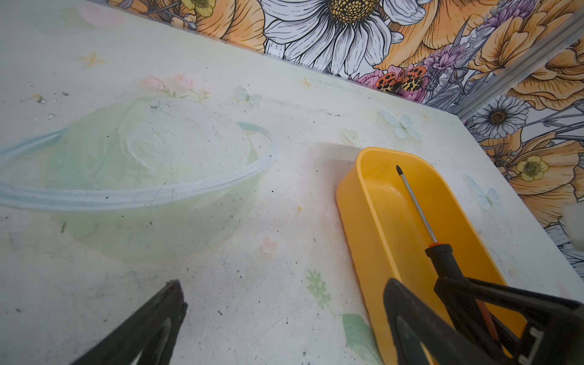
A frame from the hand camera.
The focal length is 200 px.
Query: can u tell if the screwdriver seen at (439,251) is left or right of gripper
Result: right
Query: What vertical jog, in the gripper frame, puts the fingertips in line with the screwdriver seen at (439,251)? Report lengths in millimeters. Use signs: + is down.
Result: 73
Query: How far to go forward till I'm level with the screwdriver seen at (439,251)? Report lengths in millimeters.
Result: 95
